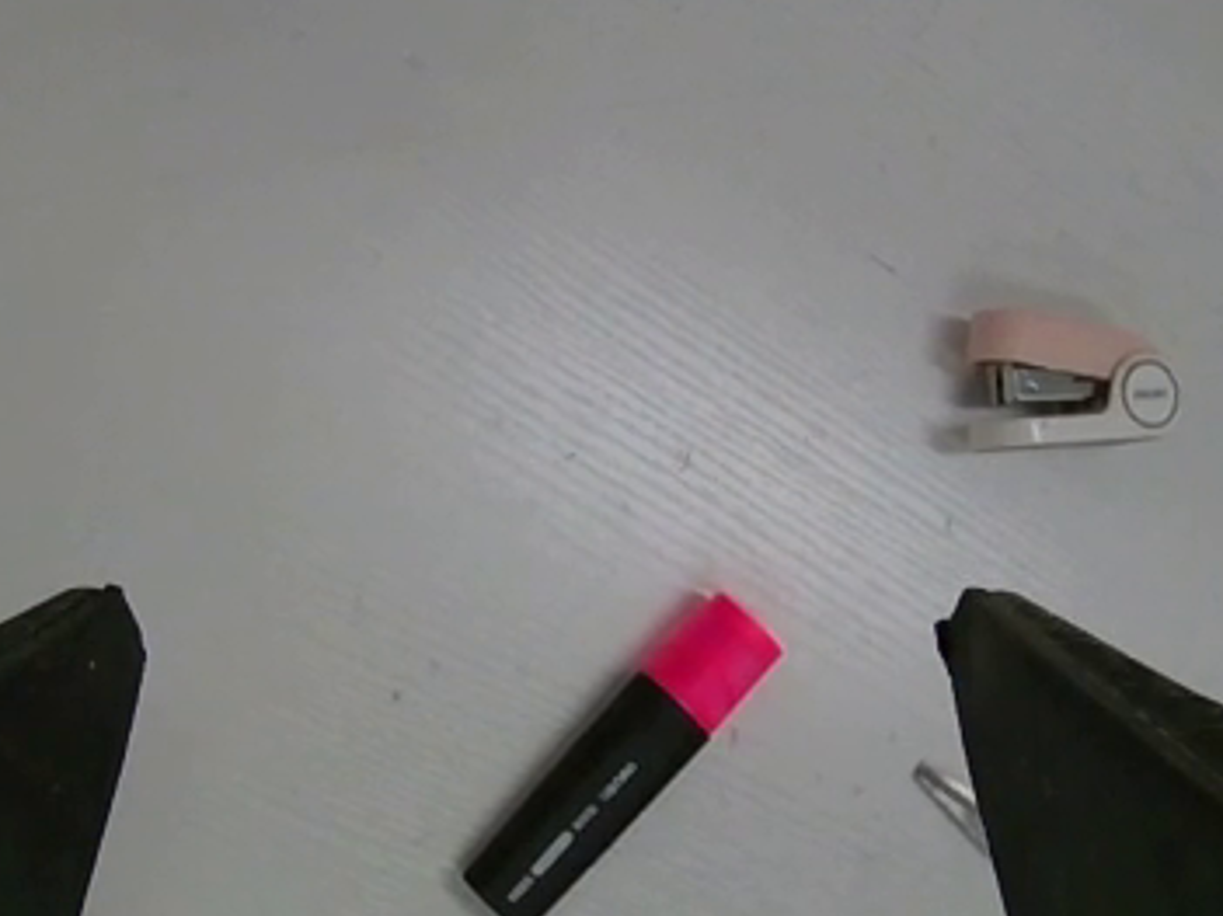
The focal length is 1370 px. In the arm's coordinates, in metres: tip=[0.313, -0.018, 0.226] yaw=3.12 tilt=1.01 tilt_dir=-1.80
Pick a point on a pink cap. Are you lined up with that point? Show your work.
Pink cap: pixel (712, 660)
Spot straight below the gripper: (307, 602)
Error right in the picture ~ 0.108 m
Error up in the picture ~ -0.017 m
Picture right, in the arm's axes = (cos(yaw), sin(yaw)) = (cos(3.12), sin(3.12)) = (-1.000, 0.022)
Picture up, in the arm's axes = (-sin(yaw), cos(yaw)) = (-0.022, -1.000)
Move = error right * picture right + error up * picture up = 0.108 * (-1.000, 0.022) + (-0.017) * (-0.022, -1.000) = (-0.108, 0.019) m
New position = tip + move = (0.313, -0.018) + (-0.108, 0.019) = (0.205, 0.001) m
Length of the move = sqrt((-0.108)**2 + 0.019**2) = 0.110 m
Lined up (within 0.02 m)? 0.110 >= 0.02, so no
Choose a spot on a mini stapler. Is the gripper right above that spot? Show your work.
Mini stapler: pixel (1078, 381)
Spot straight below the gripper: (307, 602)
Error right in the picture ~ 0.225 m
Error up in the picture ~ 0.065 m
Picture right, in the arm's axes = (cos(yaw), sin(yaw)) = (cos(3.12), sin(3.12)) = (-1.000, 0.022)
Picture up, in the arm's axes = (-sin(yaw), cos(yaw)) = (-0.022, -1.000)
Move = error right * picture right + error up * picture up = 0.225 * (-1.000, 0.022) + 0.065 * (-0.022, -1.000) = (-0.226, -0.060) m
New position = tip + move = (0.313, -0.018) + (-0.226, -0.060) = (0.087, -0.078) m
Length of the move = sqrt((-0.226)**2 + (-0.060)**2) = 0.234 m
Lined up (within 0.02 m)? 0.234 >= 0.02, so no
